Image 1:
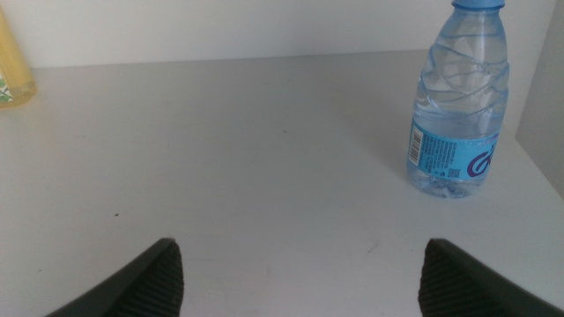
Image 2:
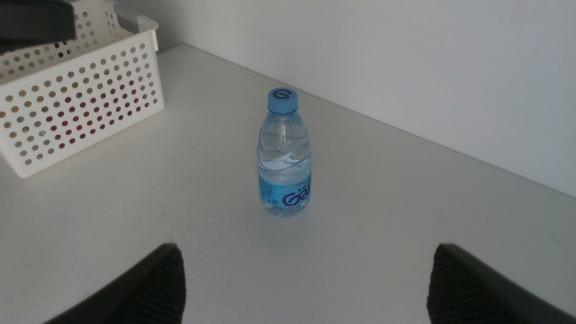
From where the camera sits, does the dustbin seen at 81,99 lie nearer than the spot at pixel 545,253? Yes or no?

no

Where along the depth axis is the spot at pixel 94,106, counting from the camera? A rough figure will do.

About 57 centimeters from the camera.

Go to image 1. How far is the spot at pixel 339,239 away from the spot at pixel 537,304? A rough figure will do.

Just about 23 centimeters.

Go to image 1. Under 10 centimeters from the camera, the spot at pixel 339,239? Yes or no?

no

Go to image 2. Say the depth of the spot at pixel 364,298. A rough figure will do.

43 centimeters.

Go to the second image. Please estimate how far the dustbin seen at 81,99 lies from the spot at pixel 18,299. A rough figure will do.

Around 26 centimeters.

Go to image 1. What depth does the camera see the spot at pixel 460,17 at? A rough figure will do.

It's 27 centimeters away.

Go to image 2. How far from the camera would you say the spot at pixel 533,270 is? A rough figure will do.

Somewhere near 46 centimeters.

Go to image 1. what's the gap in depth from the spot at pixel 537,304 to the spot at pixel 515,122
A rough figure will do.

Estimated 59 centimeters.

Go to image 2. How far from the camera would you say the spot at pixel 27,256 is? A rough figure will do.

47 centimeters from the camera.

